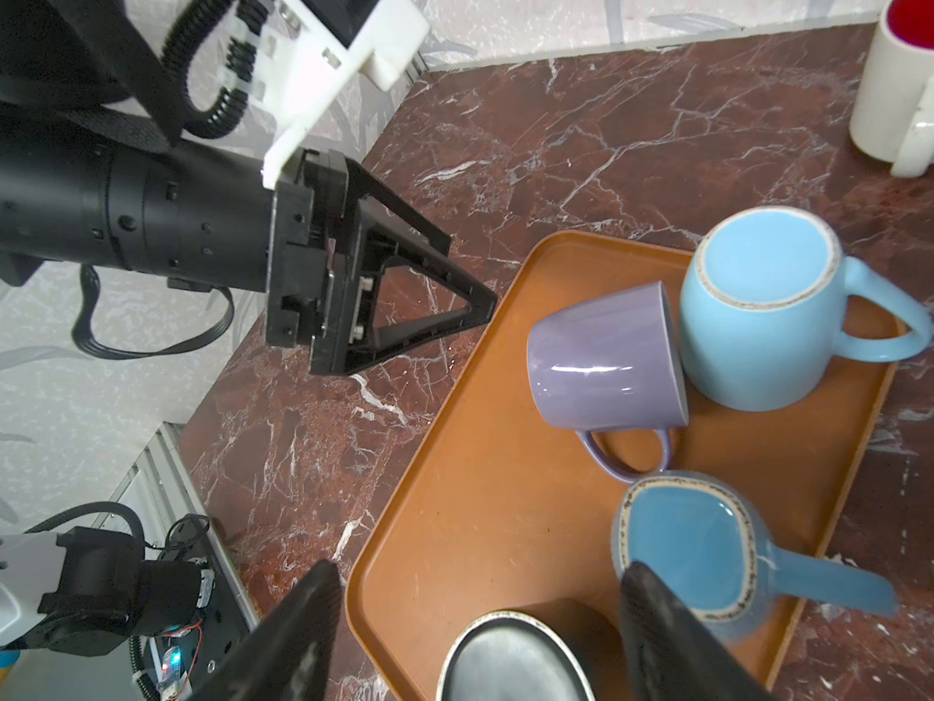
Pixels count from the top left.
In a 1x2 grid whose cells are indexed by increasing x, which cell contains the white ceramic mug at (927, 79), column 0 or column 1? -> column 1
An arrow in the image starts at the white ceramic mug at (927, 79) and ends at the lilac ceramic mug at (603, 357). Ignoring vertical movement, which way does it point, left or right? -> left
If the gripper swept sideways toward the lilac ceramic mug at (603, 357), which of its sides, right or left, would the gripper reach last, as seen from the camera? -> right
